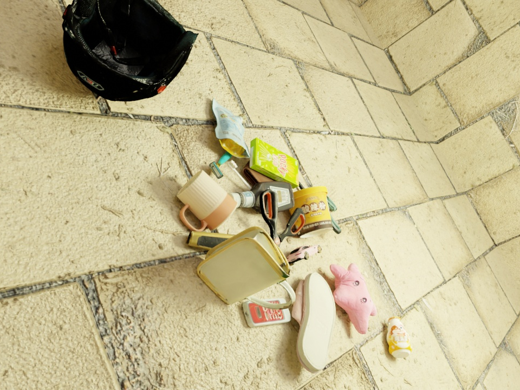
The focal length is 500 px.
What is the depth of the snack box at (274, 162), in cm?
130.6
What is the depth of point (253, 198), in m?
1.20
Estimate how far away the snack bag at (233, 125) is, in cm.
129.1
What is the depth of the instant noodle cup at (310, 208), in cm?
132.5
